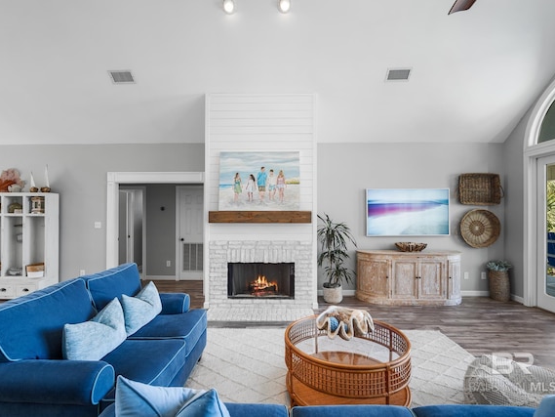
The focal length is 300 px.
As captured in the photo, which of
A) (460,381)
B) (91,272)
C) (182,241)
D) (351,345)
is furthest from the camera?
(182,241)

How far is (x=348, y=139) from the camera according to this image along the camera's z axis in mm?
4966

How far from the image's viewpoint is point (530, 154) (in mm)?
4349

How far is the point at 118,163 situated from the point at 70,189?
3.00ft

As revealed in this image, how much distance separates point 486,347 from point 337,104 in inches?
136

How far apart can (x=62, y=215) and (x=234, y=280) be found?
319 centimetres

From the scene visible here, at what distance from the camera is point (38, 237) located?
16.2 feet

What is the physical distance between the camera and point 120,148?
5004 millimetres

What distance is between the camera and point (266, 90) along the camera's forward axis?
13.5ft

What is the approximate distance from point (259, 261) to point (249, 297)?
54cm

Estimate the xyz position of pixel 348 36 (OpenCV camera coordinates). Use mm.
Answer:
(831, -2003, 3470)

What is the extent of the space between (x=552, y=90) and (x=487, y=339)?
3451 millimetres

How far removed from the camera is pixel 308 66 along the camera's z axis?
3.81 m

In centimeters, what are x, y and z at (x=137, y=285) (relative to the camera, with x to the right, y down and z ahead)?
(-134, 73, 284)

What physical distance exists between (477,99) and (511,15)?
3.75 feet

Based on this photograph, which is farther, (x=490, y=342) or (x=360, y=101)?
(x=360, y=101)

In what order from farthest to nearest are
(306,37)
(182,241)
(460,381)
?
(182,241)
(306,37)
(460,381)

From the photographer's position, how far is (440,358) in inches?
108

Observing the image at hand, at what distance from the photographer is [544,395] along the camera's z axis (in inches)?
70.5

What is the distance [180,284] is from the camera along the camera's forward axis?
5.76 m

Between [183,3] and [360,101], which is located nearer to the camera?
[183,3]

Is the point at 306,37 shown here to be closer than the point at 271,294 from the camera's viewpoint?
Yes

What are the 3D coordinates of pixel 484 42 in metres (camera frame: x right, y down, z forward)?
(2.46, -1.97, 3.54)
